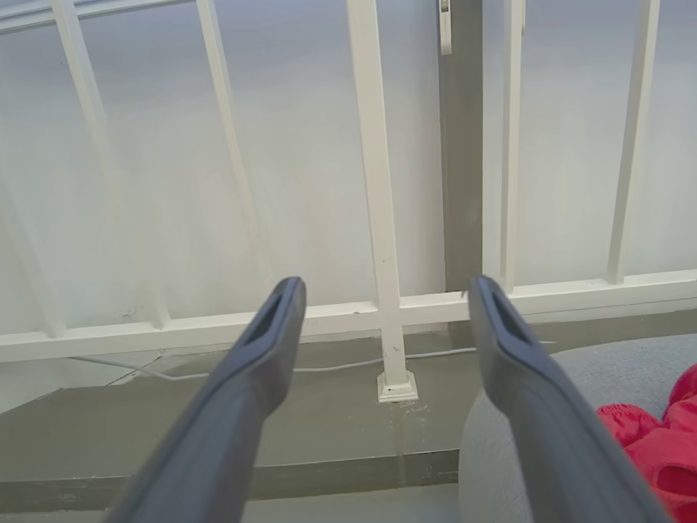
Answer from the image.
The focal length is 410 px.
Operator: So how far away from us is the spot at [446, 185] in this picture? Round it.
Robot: The spot at [446, 185] has a depth from the camera of 81 centimeters.
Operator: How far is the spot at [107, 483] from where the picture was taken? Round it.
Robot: By my estimate, the spot at [107, 483] is 68 centimeters from the camera.
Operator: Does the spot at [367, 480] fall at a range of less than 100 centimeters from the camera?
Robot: Yes.
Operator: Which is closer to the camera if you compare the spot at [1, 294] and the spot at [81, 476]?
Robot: Between the spot at [1, 294] and the spot at [81, 476], the one closer to the camera is the spot at [81, 476].
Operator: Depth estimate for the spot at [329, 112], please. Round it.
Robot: Along the camera's viewing axis, the spot at [329, 112] is 82 centimeters out.
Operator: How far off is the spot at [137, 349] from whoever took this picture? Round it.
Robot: The spot at [137, 349] appears at a camera distance of 73 centimeters.
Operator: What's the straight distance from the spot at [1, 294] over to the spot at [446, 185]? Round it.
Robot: The distance separating the spot at [1, 294] and the spot at [446, 185] is roughly 91 centimeters.
